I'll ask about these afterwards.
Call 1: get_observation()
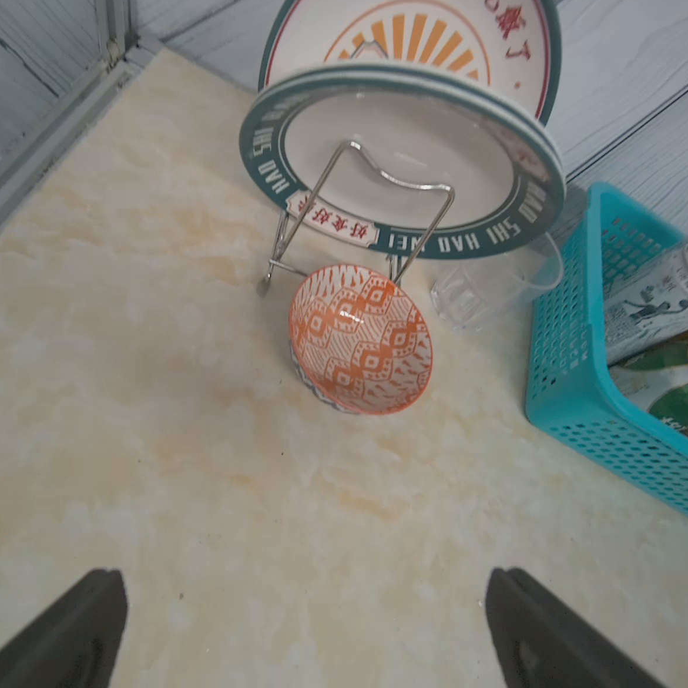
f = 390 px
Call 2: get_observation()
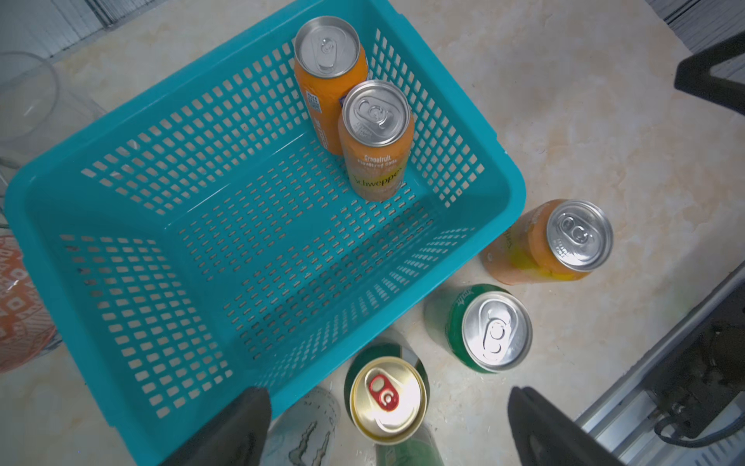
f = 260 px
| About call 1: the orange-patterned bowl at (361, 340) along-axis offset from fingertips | 0.244 m |
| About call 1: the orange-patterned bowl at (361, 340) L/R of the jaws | Right |
